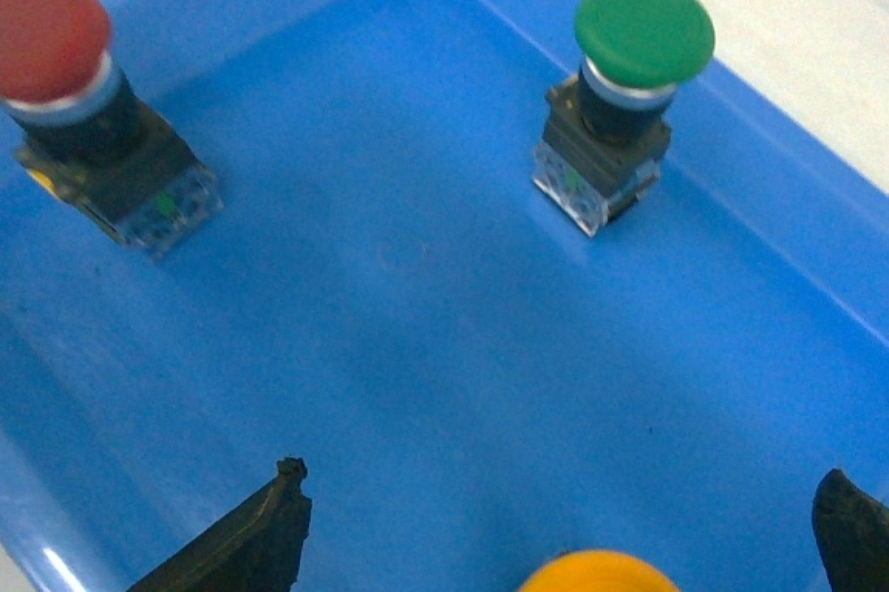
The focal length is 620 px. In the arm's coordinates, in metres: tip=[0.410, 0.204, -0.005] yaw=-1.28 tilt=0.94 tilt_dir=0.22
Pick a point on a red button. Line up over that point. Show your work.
Red button: pixel (53, 23)
Spot straight below the gripper: (506, 554)
Gap right in the picture ≈ -0.116 m
Gap up in the picture ≈ 0.110 m
Picture right, in the arm's axes = (cos(yaw), sin(yaw)) = (cos(-1.28), sin(-1.28)) = (0.287, -0.958)
Picture up, in the arm's axes = (-sin(yaw), cos(yaw)) = (0.958, 0.287)
Move = gap right · picture right + gap up · picture up = -0.116 · (0.287, -0.958) + 0.110 · (0.958, 0.287) = (0.072, 0.143) m
Target = tip + move = (0.410, 0.204) + (0.072, 0.143) = (0.482, 0.347) m
Distance to move = √(0.072² + 0.143²) = 0.160 m
Lined up to begin with (within 0.02 m)? 0.160 ≥ 0.02, so no
